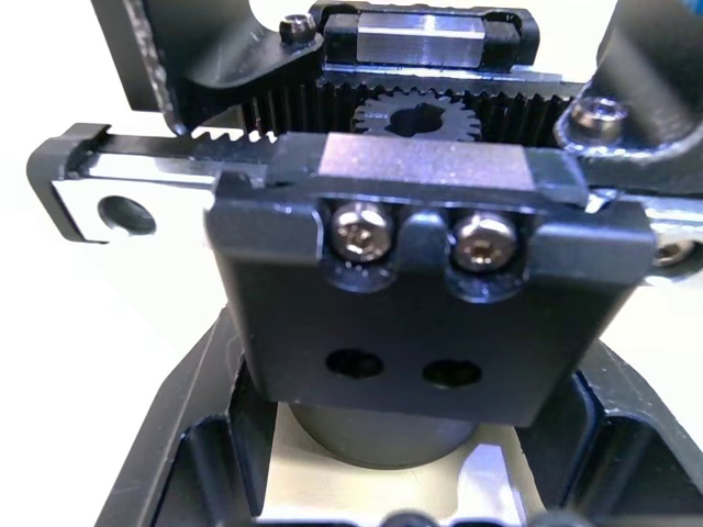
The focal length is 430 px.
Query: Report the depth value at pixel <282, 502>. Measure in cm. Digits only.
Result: 8.0
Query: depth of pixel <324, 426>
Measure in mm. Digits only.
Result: 73
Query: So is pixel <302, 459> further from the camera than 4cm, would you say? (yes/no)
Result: yes
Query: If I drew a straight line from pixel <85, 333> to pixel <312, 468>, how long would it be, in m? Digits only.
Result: 0.064
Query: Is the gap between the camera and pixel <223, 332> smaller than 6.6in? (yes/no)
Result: yes
